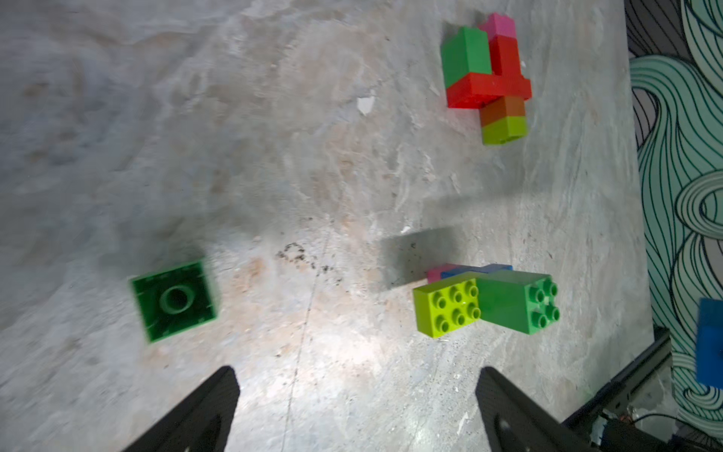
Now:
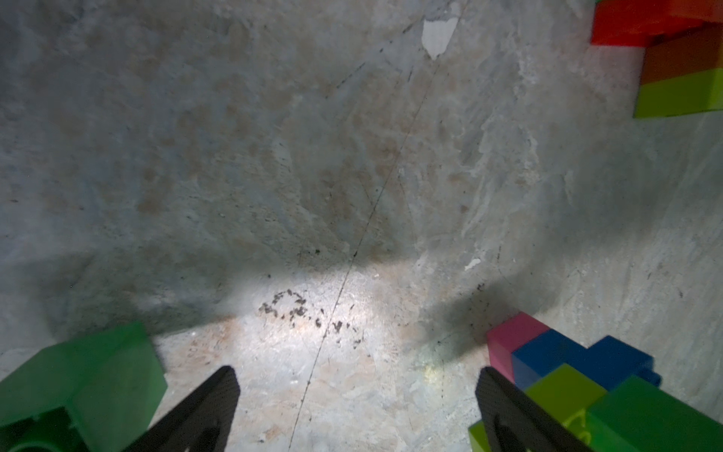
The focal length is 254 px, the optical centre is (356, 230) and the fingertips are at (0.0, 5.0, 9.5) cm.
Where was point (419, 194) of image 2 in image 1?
[366, 186]
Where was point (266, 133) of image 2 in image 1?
[279, 152]
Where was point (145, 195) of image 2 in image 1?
[215, 183]
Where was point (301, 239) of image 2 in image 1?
[300, 211]
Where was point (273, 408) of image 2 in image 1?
[286, 329]
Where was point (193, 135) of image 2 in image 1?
[241, 152]
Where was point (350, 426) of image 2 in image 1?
[339, 347]
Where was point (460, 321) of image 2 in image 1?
[404, 268]
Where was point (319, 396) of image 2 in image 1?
[316, 320]
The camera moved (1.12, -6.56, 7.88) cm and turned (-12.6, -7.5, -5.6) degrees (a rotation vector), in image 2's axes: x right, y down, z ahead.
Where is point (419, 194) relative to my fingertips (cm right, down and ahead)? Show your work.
In image 1: (366, 186)
Lens distortion: small
Corrected for the turn = (366, 186) rotated by (12.6, 7.5, 5.6) degrees = (409, 127)
Disparity in y = 127 - 194 = -67 px
Pixels from centre = 127 - 230 = -103 px
Depth = (focal length * move down - pixels from centre * move ahead) / disparity = (254 * (-6.56) - (-103) * 7.88) / (-67) = (-1666.24 - (-811.64)) / (-67) = -854.6 / (-67) = 12.8 cm
Right of the camera = (x - centre x) * depth / focal length = (419 - 356) * 12.8 / 254 = 3.2 cm
Down from the camera = (y - centre y) * depth / focal length = (194 - 230) * 12.8 / 254 = -1.8 cm
Offset = (right, down, depth) - fingertips = (3.2, -1.8, 12.8) - (0.0, 5.0, 9.5) = (3.2, -6.8, 3.3) cm
Between the fingers? no
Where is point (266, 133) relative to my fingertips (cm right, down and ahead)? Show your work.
In image 1: (279, 152)
Lens distortion: small
Corrected for the turn = (279, 152) rotated by (12.6, 7.5, 5.6) degrees = (320, 83)
Disparity in x = 320 - 266 = 54 px
Pixels from centre = 320 - 356 = -36 px
Depth = (focal length * move right - pixels from centre * move ahead) / disparity = (254 * 1.12 - (-36) * 7.88) / 54 = (284.48 - (-283.68)) / 54 = 568.16 / 54 = 10.5 cm
Right of the camera ≈ -3.8 cm
Down from the camera ≈ -3.7 cm
Offset = (right, down, depth) - fingertips = (-3.8, -3.7, 10.5) - (0.0, 5.0, 9.5) = (-3.8, -8.7, 1.0) cm
Between the fingers? no
